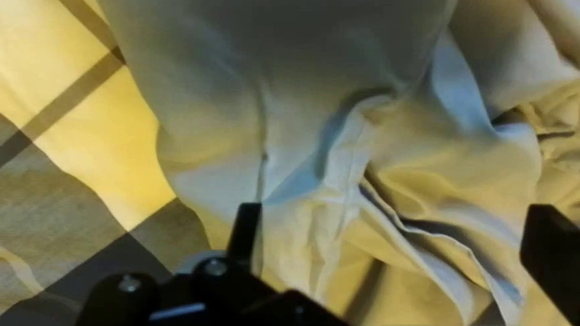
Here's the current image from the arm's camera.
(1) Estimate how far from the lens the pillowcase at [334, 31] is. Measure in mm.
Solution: 183 mm
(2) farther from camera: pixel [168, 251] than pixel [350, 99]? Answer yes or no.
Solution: Yes
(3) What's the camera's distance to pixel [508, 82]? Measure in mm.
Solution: 211 mm
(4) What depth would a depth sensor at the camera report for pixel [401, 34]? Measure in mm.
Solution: 176 mm
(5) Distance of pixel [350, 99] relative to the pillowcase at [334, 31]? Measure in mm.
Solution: 29 mm
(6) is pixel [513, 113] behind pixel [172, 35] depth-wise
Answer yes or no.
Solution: Yes
